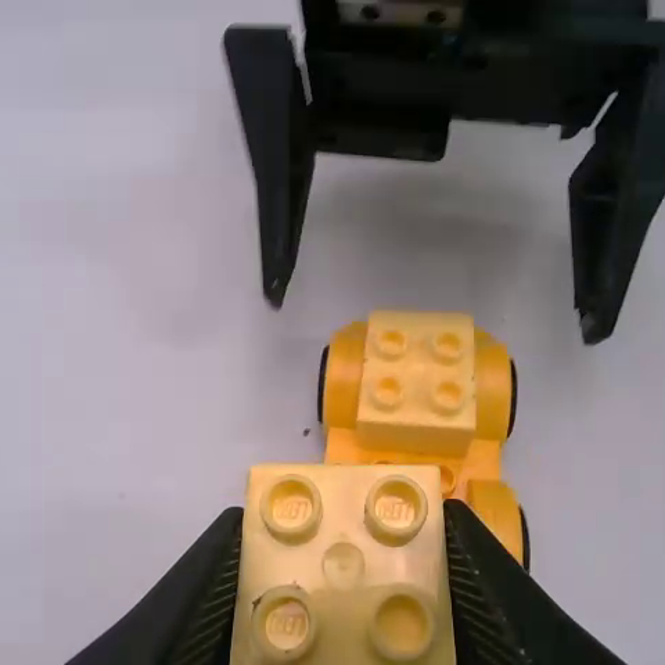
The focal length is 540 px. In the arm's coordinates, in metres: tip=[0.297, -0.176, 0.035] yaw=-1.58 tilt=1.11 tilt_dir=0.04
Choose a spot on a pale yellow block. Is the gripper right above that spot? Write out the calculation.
Pale yellow block: pixel (344, 554)
Where the gripper would land: (344, 534)
Offset right in the image: about 0.001 m
Offset up in the image: about -0.007 m
Image right, in the arm's axes = (cos(yaw), sin(yaw)) = (cos(-1.58), sin(-1.58)) = (-0.009, -1.000)
Image up, in the arm's axes = (-sin(yaw), cos(yaw)) = (1.000, -0.009)
Move = offset right * image right + offset up * image up = 0.001 * (-0.009, -1.000) + (-0.007) * (1.000, -0.009) = (-0.007, -0.001) m
New position = tip + move = (0.297, -0.176) + (-0.007, -0.001) = (0.290, -0.177) m
Length of the move = sqrt((-0.007)^2 + (-0.001)^2) = 0.007 m
Lined up (within 0.02 m)? 0.007 < 0.02, so yes
